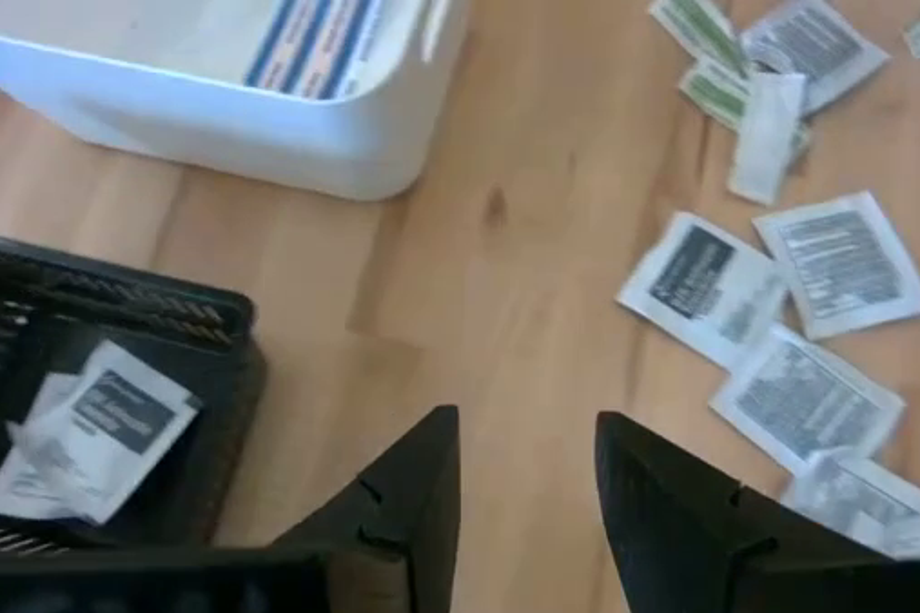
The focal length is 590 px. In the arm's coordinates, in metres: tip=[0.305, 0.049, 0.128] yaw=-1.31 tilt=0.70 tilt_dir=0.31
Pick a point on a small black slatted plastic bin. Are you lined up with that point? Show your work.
Small black slatted plastic bin: at (9, 307)
Going straight down, the gripper lands at: (522, 490)
Offset right in the image ≈ -0.214 m
Offset up in the image ≈ 0.075 m
Image right, in the arm's axes = (cos(yaw), sin(yaw)) = (cos(-1.31), sin(-1.31)) = (0.258, -0.966)
Image up, in the arm's axes = (-sin(yaw), cos(yaw)) = (0.966, 0.258)
Move = offset right · image right + offset up · image up = -0.214 · (0.258, -0.966) + 0.075 · (0.966, 0.258) = (0.017, 0.226) m
New position = tip + move = (0.305, 0.049) + (0.017, 0.226) = (0.322, 0.275) m
Length of the move = √(0.017² + 0.226²) = 0.227 m
Lined up (within 0.02 m)? 0.227 ≥ 0.02, so no
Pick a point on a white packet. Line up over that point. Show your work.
White packet: at (703, 289)
Going straight down, the gripper lands at: (522, 490)
Offset right in the image ≈ 0.075 m
Offset up in the image ≈ 0.077 m
Image right, in the arm's axes = (cos(yaw), sin(yaw)) = (cos(-1.31), sin(-1.31)) = (0.258, -0.966)
Image up, in the arm's axes = (-sin(yaw), cos(yaw)) = (0.966, 0.258)
Move = offset right · image right + offset up · image up = 0.075 · (0.258, -0.966) + 0.077 · (0.966, 0.258) = (0.094, -0.053) m
New position = tip + move = (0.305, 0.049) + (0.094, -0.053) = (0.399, -0.004) m
Length of the move = √(0.094² + (-0.053)²) = 0.108 m
Lined up before moving (within 0.02 m)? 0.108 ≥ 0.02, so no
